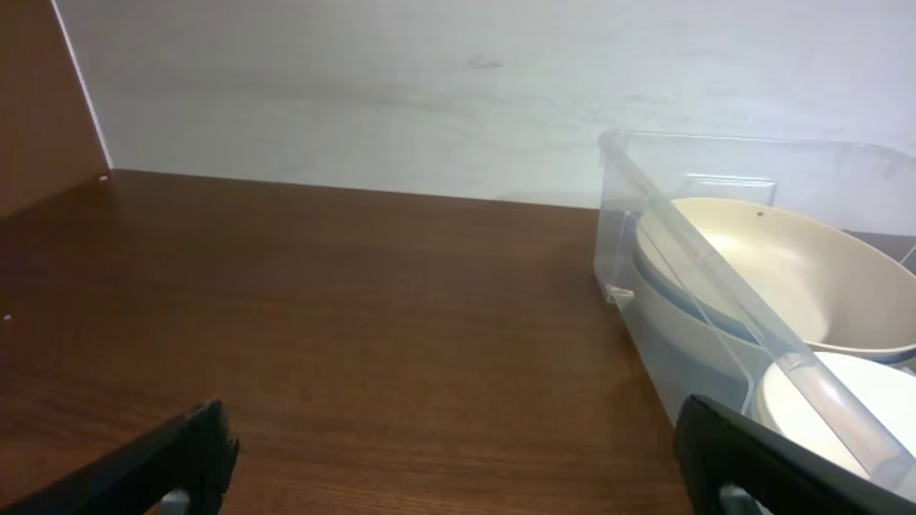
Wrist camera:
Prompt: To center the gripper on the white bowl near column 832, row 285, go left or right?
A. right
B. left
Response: A. right

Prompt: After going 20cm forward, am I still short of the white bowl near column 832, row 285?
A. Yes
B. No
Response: A. Yes

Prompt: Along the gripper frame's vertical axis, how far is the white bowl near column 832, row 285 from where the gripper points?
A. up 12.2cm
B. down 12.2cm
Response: B. down 12.2cm

